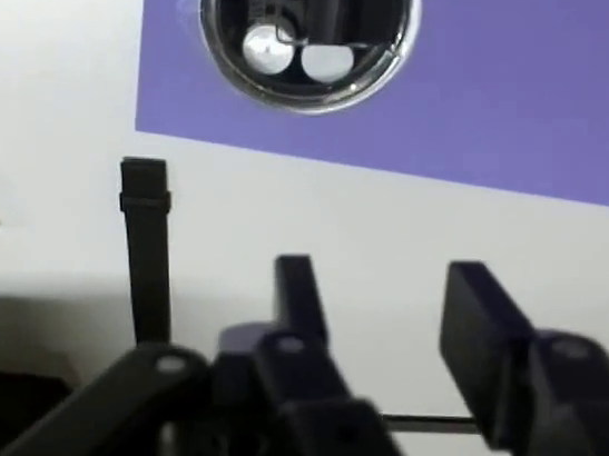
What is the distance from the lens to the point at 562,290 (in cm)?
53.2

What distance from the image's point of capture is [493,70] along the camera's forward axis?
437mm

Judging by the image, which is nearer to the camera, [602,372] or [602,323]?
[602,372]

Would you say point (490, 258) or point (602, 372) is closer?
point (602, 372)

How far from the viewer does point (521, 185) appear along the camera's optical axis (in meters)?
0.48

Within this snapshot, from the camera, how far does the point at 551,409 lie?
4.54 inches

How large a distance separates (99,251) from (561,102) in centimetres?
28.8

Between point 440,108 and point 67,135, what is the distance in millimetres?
210

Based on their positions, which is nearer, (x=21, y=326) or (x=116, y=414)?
(x=116, y=414)

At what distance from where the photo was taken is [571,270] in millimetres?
523

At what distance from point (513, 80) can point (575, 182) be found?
7.9 centimetres

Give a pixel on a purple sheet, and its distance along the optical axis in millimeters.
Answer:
[577,59], 434 millimeters

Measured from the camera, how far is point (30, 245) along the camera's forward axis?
511mm

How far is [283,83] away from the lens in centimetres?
34.1

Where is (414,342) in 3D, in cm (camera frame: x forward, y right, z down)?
(56.2, 7.3, 7.7)

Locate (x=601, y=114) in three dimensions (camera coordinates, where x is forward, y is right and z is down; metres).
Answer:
(0.453, 0.158, -0.061)

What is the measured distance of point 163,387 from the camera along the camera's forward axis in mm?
113

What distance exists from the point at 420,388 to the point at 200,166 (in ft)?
0.78
